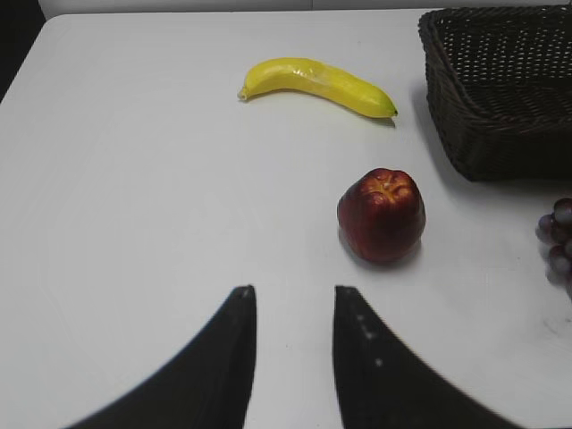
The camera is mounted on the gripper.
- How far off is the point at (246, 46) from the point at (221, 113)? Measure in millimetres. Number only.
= 140
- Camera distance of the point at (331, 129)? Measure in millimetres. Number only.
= 490
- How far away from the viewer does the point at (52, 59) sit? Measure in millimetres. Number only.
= 596
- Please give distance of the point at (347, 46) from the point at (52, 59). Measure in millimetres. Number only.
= 397
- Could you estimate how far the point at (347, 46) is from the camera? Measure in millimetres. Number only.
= 597
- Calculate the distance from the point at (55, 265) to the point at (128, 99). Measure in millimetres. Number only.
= 231
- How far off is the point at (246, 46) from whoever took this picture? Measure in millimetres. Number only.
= 600
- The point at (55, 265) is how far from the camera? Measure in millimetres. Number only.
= 391
